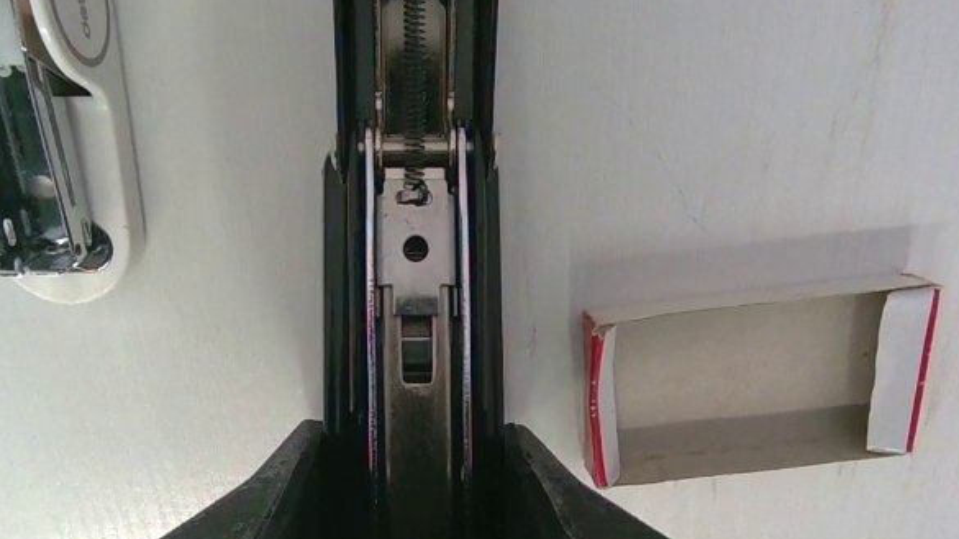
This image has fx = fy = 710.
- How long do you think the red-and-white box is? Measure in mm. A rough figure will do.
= 69
